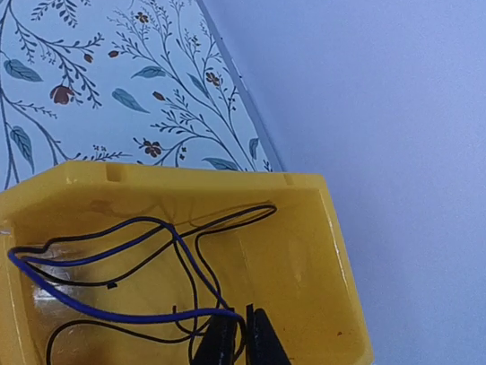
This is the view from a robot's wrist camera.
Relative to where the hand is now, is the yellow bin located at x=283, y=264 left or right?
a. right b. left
a
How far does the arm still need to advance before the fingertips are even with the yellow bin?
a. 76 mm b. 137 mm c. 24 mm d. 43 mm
a
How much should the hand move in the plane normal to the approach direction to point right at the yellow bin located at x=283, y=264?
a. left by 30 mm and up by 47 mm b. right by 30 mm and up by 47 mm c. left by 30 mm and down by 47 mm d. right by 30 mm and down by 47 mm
d
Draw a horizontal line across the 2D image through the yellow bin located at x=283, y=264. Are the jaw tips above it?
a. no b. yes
a
